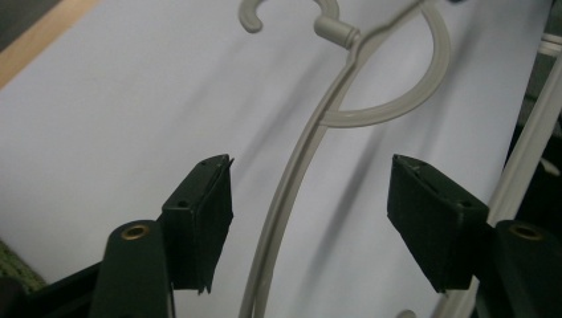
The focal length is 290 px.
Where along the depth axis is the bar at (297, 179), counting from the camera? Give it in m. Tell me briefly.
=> From the lens, the bar at (297, 179) is about 0.239 m away.
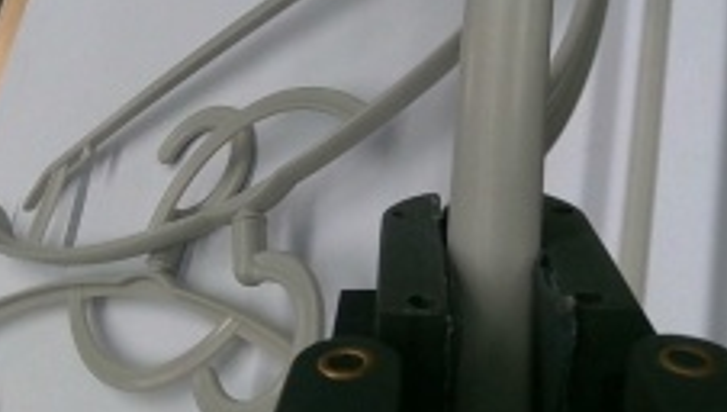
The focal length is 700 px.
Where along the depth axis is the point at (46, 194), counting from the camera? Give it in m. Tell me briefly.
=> From the lens, the point at (46, 194) is about 0.392 m away.
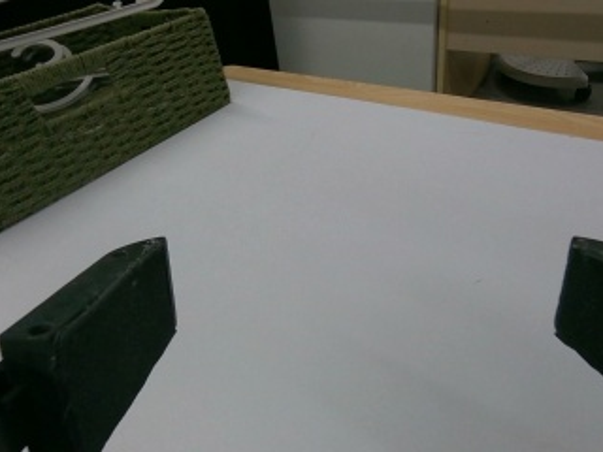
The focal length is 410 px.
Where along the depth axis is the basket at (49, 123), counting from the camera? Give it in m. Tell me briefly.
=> From the lens, the basket at (49, 123) is about 0.415 m away.
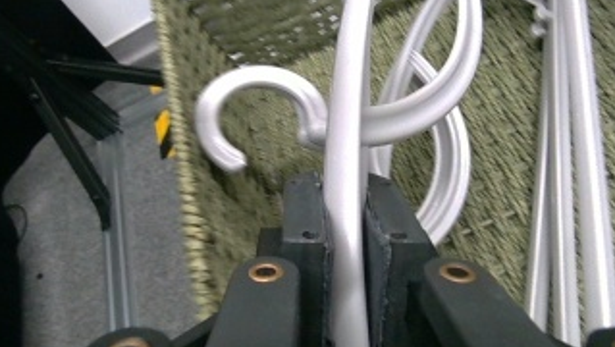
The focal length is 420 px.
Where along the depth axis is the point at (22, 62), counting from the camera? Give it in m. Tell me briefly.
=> From the lens, the point at (22, 62) is about 0.978 m away.
